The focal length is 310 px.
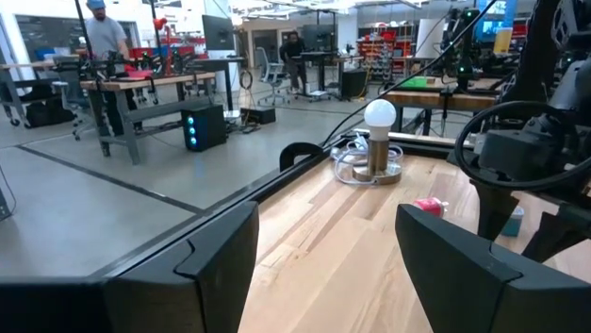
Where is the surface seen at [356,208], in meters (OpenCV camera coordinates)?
(0.100, 0.069, 0.497)

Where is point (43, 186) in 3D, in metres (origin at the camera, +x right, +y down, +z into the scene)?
(-2.082, 0.165, 2.528)

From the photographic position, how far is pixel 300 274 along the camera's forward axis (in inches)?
14.06

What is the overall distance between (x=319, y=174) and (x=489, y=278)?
583 mm

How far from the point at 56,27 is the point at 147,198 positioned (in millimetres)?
3717

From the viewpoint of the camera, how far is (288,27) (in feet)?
16.183

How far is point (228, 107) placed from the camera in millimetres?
4191

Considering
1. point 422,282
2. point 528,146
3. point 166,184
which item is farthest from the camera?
point 166,184

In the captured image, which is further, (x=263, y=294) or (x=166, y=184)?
(x=166, y=184)

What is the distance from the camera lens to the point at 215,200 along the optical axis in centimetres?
219.2

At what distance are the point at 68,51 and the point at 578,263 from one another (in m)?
5.657

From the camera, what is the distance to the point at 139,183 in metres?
2.511

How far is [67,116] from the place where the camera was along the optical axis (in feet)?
14.508

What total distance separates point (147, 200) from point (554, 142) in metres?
2.369

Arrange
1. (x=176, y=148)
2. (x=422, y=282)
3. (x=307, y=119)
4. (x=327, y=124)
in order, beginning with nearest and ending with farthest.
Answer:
1. (x=422, y=282)
2. (x=176, y=148)
3. (x=327, y=124)
4. (x=307, y=119)

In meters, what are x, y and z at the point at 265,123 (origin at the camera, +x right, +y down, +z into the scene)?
(-0.414, -0.594, 4.216)

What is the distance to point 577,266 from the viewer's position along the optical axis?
345mm

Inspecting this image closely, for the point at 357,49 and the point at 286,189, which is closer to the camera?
the point at 286,189

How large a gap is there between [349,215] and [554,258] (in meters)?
0.260

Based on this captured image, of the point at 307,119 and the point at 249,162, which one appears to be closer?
the point at 249,162

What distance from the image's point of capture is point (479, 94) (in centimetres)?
130.2

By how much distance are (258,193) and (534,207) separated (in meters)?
0.450

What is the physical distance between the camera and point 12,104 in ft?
13.265
